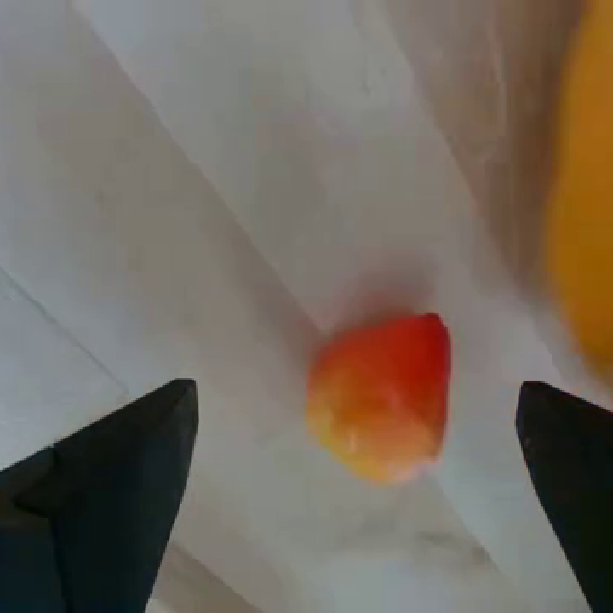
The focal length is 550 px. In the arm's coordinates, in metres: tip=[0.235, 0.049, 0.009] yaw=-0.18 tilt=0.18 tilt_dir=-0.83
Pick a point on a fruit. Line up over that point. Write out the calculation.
Fruit: at (380, 373)
Going straight down, the gripper lands at: (361, 403)
Error right in the picture ≈ 0.004 m
Error up in the picture ≈ 0.005 m
Picture right, in the arm's axes = (cos(yaw), sin(yaw)) = (cos(-0.18), sin(-0.18)) = (0.984, -0.179)
Picture up, in the arm's axes = (-sin(yaw), cos(yaw)) = (0.179, 0.984)
Move = error right · picture right + error up · picture up = 0.004 · (0.984, -0.179) + 0.005 · (0.179, 0.984) = (0.005, 0.004) m
Target = tip + move = (0.235, 0.049) + (0.005, 0.004) = (0.240, 0.053) m
Distance to move = √(0.005² + 0.004²) = 0.006 m
Already lined up (within 0.02 m)? 0.006 < 0.02, so yes
